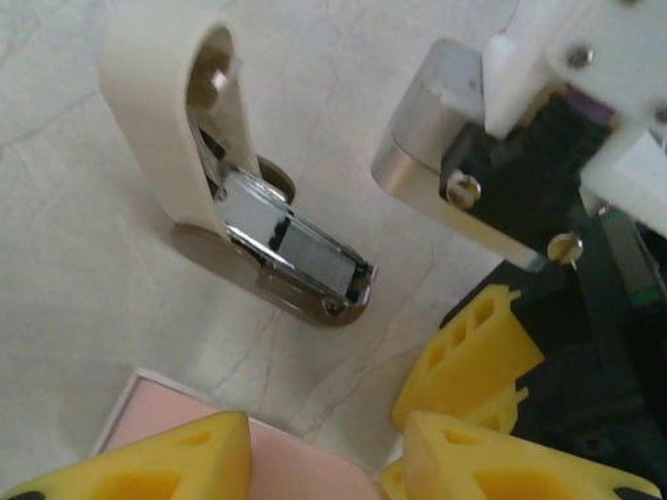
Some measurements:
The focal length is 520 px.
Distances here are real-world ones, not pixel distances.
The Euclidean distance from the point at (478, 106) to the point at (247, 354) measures 98 millimeters.
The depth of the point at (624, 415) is 94 millimeters.
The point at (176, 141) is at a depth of 89 millimeters.
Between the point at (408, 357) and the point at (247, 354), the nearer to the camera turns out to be the point at (247, 354).
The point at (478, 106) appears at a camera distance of 85 millimeters.
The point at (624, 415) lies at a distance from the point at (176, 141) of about 94 millimeters.
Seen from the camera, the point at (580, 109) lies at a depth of 82 millimeters.
